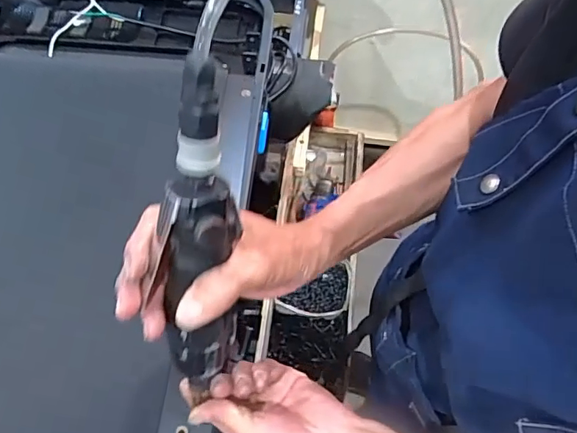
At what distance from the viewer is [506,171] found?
34.7 cm

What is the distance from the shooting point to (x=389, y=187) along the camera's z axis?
425 millimetres

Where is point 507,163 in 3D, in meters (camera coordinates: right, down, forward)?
(0.147, -0.036, 0.349)

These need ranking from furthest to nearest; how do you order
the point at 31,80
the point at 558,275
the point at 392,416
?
the point at 31,80 → the point at 392,416 → the point at 558,275

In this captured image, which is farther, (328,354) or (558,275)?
(328,354)

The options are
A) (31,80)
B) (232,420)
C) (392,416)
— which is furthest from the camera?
(31,80)

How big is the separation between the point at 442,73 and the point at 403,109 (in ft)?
0.503

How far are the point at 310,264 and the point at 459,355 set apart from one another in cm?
13.5

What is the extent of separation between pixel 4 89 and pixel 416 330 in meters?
0.557

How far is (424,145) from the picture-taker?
1.446 ft

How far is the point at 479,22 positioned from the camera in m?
1.219

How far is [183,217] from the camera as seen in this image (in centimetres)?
30.6

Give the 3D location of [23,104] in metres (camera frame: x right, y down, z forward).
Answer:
(-0.328, -0.139, 0.623)

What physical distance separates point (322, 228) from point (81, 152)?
41.0 centimetres

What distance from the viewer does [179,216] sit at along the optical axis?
1.005 feet

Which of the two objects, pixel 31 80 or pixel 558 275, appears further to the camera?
pixel 31 80

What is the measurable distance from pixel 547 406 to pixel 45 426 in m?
0.463

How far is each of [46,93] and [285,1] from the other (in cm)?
58.6

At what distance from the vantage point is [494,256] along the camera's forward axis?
0.357m

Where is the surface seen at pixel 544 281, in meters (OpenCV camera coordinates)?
(0.154, 0.039, 0.313)

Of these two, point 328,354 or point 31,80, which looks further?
point 328,354

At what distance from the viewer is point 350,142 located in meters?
1.051

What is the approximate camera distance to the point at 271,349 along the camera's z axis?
2.650ft
